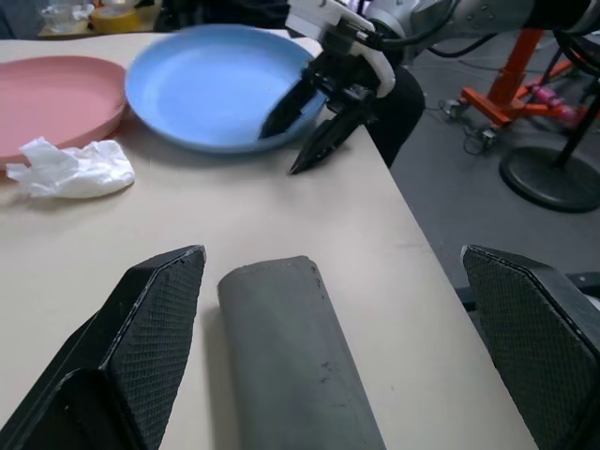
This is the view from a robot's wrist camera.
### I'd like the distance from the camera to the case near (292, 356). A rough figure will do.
0.17 m

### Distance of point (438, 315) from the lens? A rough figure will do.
0.22 m

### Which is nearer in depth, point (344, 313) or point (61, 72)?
Point (344, 313)

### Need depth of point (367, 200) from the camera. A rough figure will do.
0.29 m

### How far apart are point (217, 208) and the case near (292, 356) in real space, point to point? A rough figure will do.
0.15 m

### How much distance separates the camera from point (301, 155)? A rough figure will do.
0.31 m

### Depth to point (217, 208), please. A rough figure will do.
0.28 m

